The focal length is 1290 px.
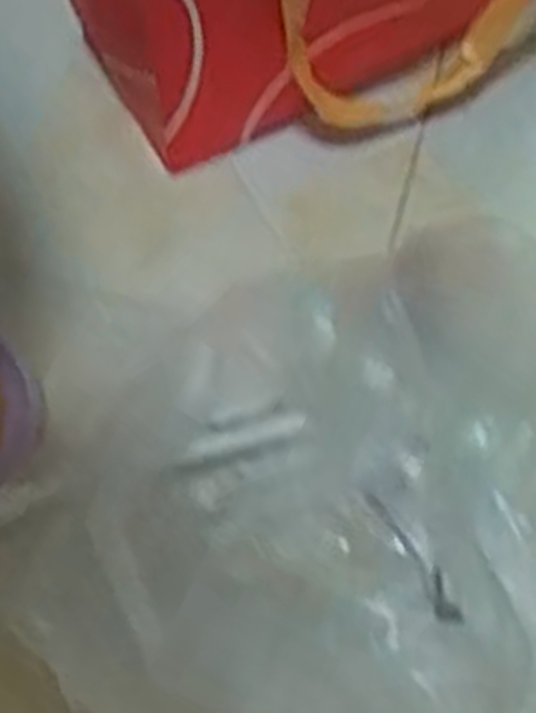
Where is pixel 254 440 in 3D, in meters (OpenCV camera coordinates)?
(-0.007, 0.042, 0.666)

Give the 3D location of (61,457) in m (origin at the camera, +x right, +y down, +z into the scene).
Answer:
(-0.106, 0.051, 0.661)

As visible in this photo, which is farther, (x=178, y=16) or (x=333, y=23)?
(x=333, y=23)

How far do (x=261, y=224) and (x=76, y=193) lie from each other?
0.12 meters

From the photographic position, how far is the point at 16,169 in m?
0.75

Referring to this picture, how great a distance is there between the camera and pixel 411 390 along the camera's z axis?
0.65 meters

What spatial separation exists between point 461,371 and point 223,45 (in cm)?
19.9

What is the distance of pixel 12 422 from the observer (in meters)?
0.66

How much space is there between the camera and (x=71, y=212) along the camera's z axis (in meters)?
0.74

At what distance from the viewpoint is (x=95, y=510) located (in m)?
0.65

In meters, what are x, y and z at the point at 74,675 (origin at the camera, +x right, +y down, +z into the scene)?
(-0.090, 0.149, 0.611)

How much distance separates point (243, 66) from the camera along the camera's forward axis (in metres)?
0.64

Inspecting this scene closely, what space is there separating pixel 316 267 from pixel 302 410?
8.0 centimetres

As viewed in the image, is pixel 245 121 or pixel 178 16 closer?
pixel 178 16

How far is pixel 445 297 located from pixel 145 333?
6.54 inches

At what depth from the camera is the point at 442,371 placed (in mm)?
650

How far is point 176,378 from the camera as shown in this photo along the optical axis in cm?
68.6

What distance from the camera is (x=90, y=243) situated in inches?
28.80

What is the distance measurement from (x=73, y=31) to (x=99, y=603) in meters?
0.34

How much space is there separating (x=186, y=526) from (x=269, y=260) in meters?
0.15
